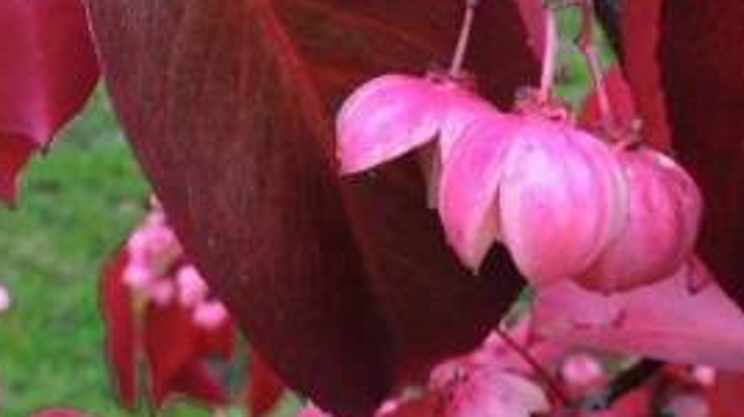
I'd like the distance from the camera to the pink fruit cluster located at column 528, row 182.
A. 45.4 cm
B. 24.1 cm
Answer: B
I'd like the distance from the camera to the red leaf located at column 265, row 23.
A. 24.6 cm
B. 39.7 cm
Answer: A
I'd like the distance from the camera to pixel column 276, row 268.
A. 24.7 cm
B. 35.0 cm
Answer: A
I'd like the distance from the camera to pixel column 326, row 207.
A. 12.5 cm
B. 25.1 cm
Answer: B
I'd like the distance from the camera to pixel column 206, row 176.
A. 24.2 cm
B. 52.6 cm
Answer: A
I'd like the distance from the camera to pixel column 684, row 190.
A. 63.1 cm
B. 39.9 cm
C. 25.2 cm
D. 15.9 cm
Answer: C
